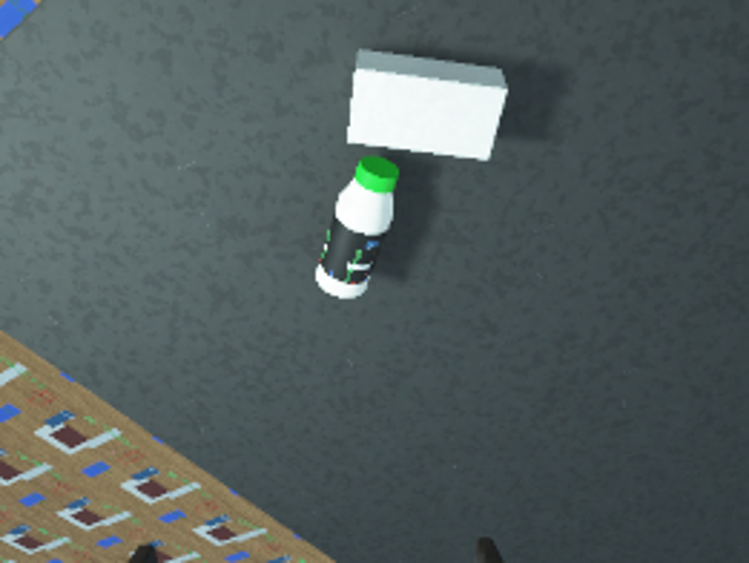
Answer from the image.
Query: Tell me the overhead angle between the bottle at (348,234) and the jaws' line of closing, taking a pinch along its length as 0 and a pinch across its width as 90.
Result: 74°
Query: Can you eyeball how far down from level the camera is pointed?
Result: 51°
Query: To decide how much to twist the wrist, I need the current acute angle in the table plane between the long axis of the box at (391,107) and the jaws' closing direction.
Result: 7°
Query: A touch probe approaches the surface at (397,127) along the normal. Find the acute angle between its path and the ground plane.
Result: 90°
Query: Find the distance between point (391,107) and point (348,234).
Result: 103 mm
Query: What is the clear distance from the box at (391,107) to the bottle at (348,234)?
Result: 22 mm
